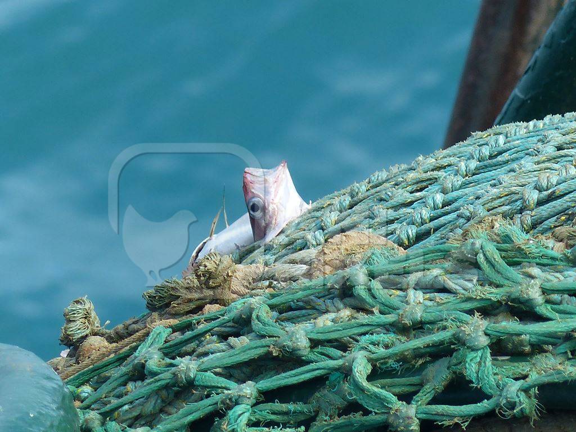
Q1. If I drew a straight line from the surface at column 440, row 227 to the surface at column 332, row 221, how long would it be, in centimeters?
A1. Roughly 28.9 cm in a straight line.

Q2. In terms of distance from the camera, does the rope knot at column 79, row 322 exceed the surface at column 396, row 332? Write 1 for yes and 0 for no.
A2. 1

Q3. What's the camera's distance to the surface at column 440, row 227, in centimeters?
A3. The camera is 227.1 cm from the surface at column 440, row 227.

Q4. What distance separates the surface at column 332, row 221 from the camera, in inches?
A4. Maybe 97.6 in.

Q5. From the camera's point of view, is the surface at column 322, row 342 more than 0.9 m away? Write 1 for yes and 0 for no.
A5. 1

